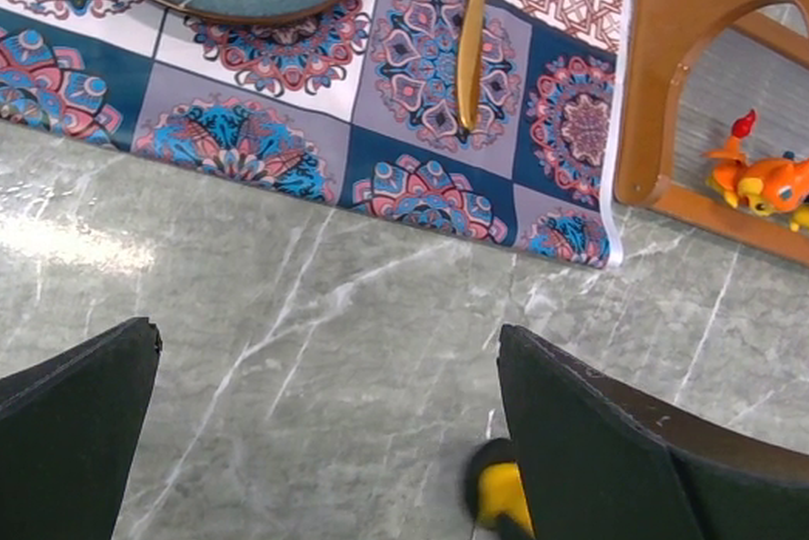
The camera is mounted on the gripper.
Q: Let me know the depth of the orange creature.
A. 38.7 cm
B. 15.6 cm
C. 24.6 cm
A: A.
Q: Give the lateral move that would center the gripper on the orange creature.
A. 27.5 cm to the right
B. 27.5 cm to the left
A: A.
